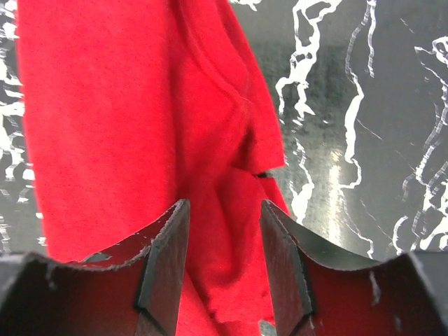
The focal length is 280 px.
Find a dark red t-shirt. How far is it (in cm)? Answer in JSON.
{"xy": [105, 140], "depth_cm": 16.5}
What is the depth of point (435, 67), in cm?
19.6
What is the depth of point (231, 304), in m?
0.190
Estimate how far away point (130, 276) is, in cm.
5.9
